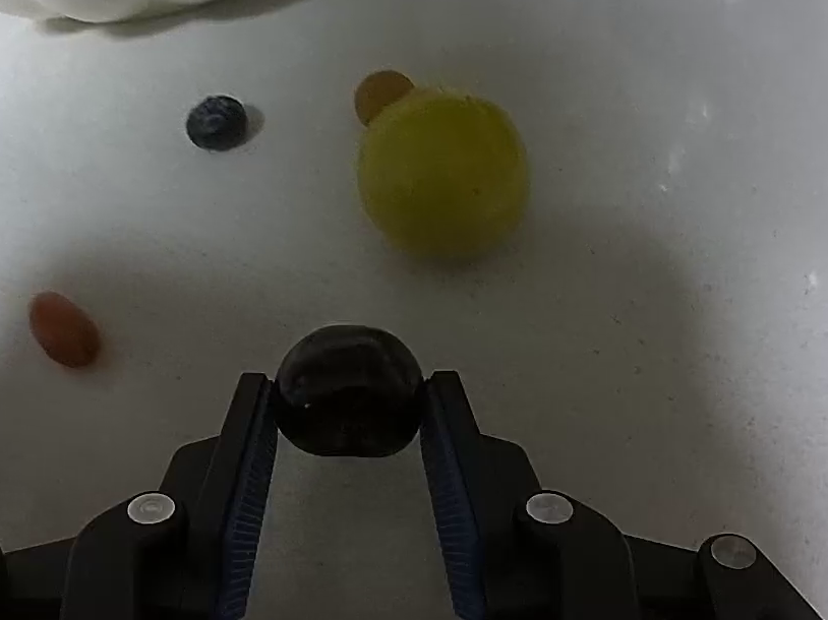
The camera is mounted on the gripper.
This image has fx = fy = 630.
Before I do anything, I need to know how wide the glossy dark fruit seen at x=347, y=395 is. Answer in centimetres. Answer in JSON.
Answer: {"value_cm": 3}
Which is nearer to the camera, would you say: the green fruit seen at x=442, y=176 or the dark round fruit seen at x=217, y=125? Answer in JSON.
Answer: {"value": "green fruit"}
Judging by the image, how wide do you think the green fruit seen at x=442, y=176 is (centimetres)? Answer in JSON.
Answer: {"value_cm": 5}
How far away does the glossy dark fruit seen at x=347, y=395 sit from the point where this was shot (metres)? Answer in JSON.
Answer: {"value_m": 0.11}
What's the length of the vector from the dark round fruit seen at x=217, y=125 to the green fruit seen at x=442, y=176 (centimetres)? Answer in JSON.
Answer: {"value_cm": 10}
